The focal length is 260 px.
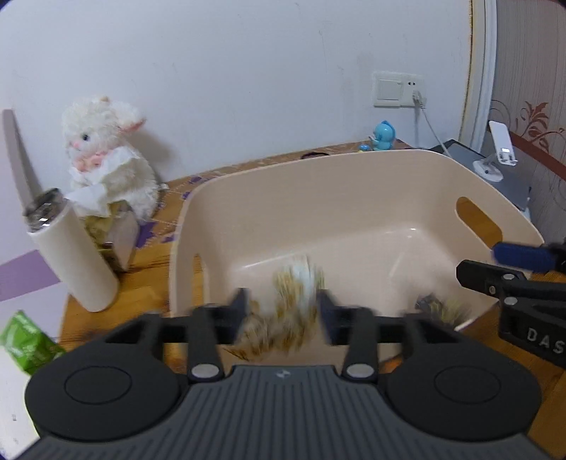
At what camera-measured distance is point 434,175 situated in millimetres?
287

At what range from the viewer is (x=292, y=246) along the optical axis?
1.059ft

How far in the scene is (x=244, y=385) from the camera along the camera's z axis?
2.14 inches

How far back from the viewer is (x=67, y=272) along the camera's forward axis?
22.1 centimetres

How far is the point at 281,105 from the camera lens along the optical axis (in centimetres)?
50.2

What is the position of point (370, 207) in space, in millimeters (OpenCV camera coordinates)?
(109, -28, 318)

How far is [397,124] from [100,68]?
2.307ft

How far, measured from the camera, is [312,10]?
385 mm

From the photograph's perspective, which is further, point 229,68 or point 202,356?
point 229,68

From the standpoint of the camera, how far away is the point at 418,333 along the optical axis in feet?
0.248

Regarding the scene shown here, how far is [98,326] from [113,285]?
0.059 metres

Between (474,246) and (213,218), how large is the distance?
29.4 cm

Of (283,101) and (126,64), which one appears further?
(283,101)

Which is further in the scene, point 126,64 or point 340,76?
point 340,76

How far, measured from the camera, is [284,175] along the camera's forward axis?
0.267m

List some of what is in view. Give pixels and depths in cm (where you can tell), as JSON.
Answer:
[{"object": "cream flask", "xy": [71, 255], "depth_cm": 21.7}, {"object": "white plush lamb", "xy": [106, 156], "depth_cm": 33.0}, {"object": "blurred yellow-white packet", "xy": [294, 308]}, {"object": "green pack", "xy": [25, 340]}, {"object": "beige plastic bin", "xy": [354, 198], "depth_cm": 30.4}, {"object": "tissue box", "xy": [113, 230], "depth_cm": 30.9}]

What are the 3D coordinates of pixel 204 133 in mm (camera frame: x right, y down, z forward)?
(-157, -193, 486)

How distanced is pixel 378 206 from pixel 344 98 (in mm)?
343
